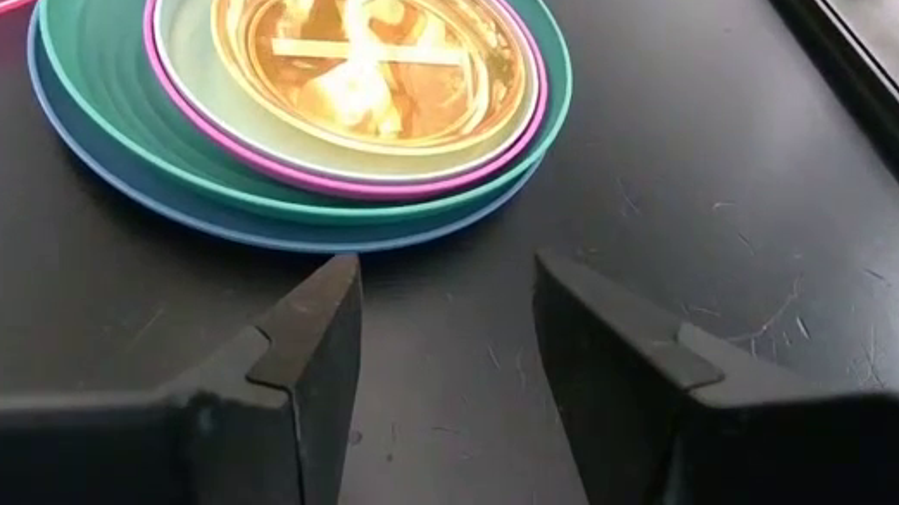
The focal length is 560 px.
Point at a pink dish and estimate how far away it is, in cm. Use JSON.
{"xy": [314, 183], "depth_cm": 20.9}
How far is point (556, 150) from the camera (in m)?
0.301
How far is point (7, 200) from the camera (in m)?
0.219
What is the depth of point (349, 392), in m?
0.092
